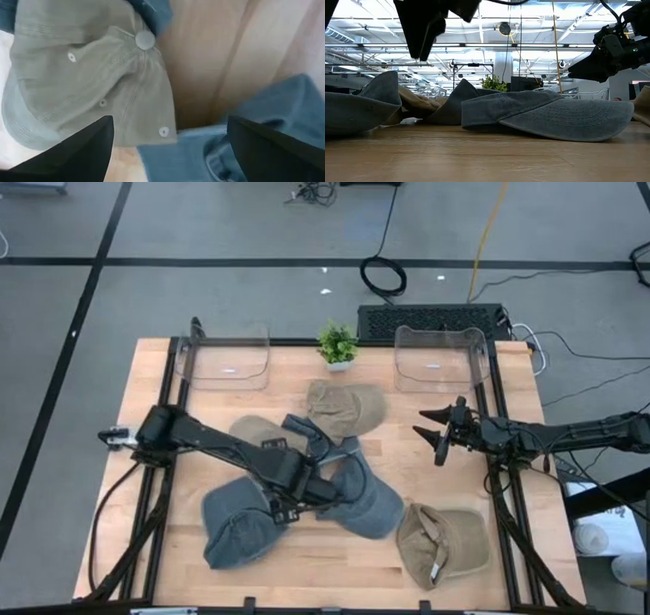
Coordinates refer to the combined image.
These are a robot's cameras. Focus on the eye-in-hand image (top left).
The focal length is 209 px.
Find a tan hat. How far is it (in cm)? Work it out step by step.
Location: (89, 77)
Opposite edges: (11, 60), (160, 53)
Span in the image = sqrt((160 - 11)^2 + (60 - 53)^2) = 149 px
Real span: about 13.3 cm
Distance from the camera = focal length * real span / span in the image = 209 * 13.3 / 149 = 18.7 cm
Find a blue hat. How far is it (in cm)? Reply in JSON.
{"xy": [275, 115], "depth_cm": 15.5}
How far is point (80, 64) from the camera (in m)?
0.188
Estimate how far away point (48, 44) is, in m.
0.181
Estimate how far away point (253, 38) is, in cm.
18.9
